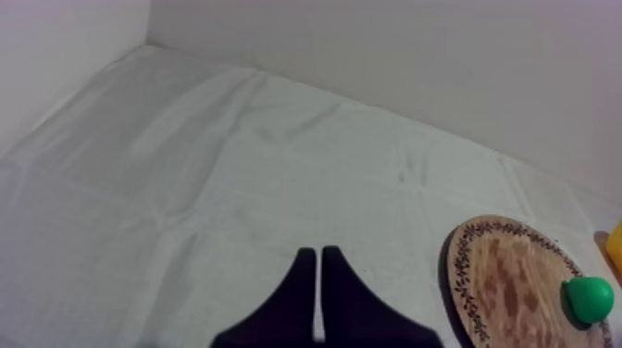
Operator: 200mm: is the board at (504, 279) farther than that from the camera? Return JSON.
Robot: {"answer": true}
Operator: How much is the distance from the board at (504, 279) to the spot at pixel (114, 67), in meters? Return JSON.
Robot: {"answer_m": 0.691}
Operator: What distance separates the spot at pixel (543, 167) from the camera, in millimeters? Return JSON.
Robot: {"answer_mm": 676}
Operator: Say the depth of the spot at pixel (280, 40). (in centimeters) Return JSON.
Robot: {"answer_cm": 62.9}
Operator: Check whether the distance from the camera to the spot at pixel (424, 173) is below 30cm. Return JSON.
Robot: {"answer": false}
